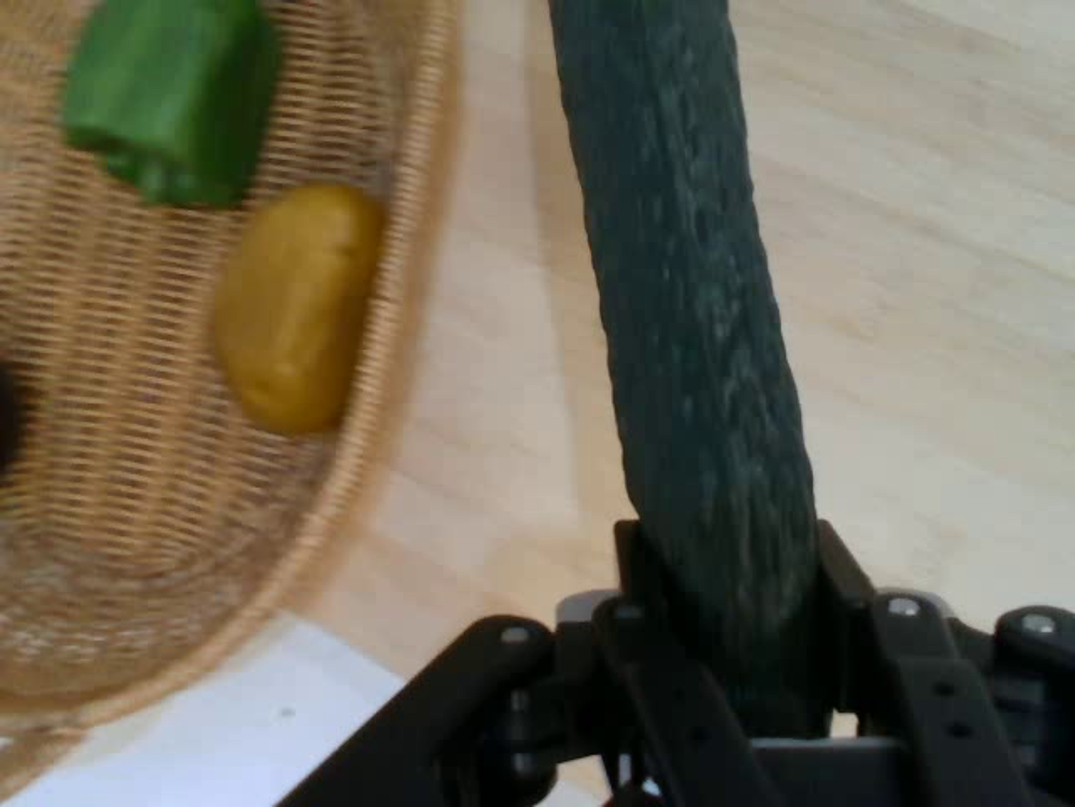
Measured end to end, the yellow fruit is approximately 8.7 cm.
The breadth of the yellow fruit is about 5.4 cm.
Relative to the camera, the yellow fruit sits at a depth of 34.7 cm.
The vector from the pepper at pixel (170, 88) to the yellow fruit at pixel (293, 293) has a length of 8.8 cm.
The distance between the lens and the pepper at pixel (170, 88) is 36.2 cm.
